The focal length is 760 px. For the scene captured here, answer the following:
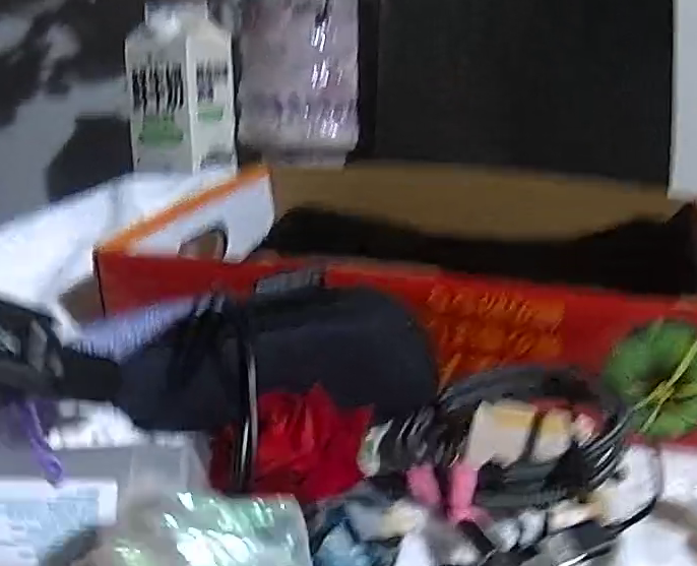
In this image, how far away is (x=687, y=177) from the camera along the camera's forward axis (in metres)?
0.653

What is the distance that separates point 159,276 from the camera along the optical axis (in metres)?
0.363

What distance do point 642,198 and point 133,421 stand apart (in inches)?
14.50

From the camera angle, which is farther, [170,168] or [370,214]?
[170,168]

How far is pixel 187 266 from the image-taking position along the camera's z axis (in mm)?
355

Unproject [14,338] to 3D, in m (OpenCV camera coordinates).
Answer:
(-0.076, 0.011, 0.160)

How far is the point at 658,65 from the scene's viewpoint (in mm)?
534

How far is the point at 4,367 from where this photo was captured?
0.158m

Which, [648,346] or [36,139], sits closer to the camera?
[648,346]

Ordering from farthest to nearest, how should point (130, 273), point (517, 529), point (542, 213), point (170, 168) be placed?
point (170, 168)
point (542, 213)
point (130, 273)
point (517, 529)

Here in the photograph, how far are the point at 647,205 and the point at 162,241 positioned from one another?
319mm

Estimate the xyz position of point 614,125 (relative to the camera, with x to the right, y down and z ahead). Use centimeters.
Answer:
(21.0, -12.9, 56.3)

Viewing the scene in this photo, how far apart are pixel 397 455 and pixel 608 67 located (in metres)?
0.422

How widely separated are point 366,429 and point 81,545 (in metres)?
0.109

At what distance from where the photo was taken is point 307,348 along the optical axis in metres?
0.257

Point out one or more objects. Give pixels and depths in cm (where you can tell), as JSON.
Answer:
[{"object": "white labelled bottle", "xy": [21, 504], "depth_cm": 18.3}, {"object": "red flower", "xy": [297, 432], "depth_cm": 23.7}, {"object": "pouch", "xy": [123, 330]}]

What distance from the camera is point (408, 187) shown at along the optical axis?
53.7 centimetres

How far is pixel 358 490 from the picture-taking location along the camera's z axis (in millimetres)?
229
